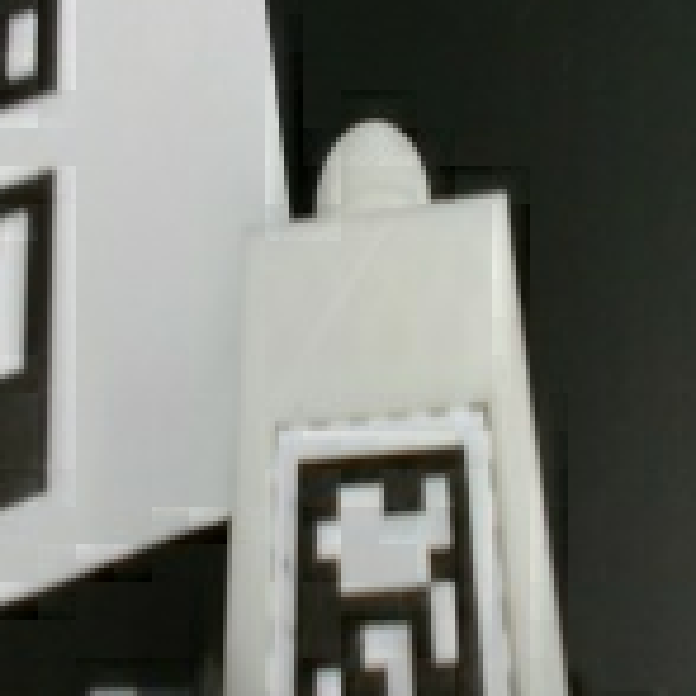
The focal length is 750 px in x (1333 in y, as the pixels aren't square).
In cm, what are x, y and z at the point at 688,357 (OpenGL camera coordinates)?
(6.3, -0.1, -13.8)

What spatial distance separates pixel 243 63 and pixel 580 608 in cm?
10.1

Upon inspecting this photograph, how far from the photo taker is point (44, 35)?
0.182 metres

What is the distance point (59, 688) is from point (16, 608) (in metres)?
0.013

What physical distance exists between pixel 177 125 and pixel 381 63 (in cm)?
4.7

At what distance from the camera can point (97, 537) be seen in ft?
0.444

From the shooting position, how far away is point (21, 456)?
0.467 feet

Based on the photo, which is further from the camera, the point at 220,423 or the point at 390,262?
the point at 220,423

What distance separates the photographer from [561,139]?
15.8cm

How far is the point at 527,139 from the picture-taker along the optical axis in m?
0.158

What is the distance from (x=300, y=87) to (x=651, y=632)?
0.097 m

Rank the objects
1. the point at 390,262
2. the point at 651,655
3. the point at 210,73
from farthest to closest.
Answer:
the point at 210,73, the point at 651,655, the point at 390,262

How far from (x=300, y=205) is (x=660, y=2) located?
8.6cm

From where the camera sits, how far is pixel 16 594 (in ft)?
0.437

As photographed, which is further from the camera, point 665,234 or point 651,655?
point 665,234

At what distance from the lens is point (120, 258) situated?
0.157 meters

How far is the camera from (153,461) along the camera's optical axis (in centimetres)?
14.0

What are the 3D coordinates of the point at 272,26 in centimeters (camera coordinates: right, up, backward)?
(-1.8, 4.3, -17.7)

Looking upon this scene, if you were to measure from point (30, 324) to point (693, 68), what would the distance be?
0.468ft

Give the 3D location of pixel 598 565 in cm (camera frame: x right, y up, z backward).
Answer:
(4.2, -2.1, -12.6)

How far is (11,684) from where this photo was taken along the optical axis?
128mm

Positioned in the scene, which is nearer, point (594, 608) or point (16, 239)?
point (594, 608)

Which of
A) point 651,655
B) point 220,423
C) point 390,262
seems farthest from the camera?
point 220,423
